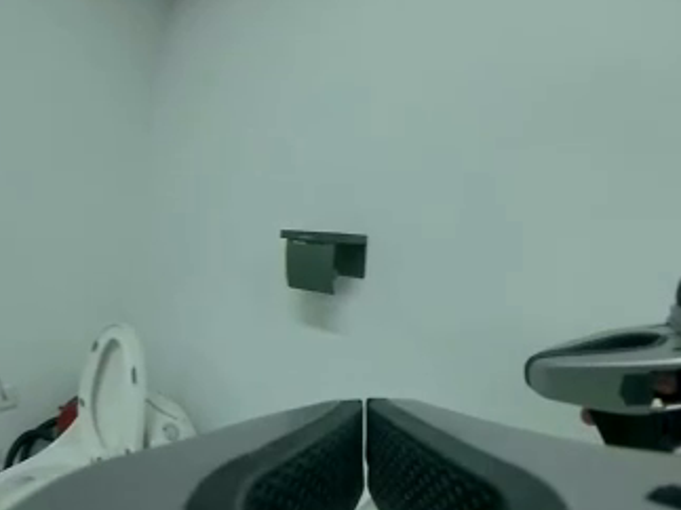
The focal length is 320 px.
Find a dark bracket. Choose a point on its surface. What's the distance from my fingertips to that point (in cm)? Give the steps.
Where the fingertips would meet: pixel (382, 383), depth ≈ 11.0 cm
Dark bracket: pixel (325, 258), depth ≈ 65.1 cm
Forward = object depth - fingertip depth = 65.1 - 11.0 = 54.1 cm
Right of the fingertips ≈ -8.0 cm
Down from the fingertips ≈ -1.0 cm
Total distance = √(forward² + right² + down²) = √(54.1² + (-8.0)² + (-1.0)²) = 54.7 cm
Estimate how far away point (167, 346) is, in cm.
108.7
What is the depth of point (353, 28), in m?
0.770
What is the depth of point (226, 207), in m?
0.950
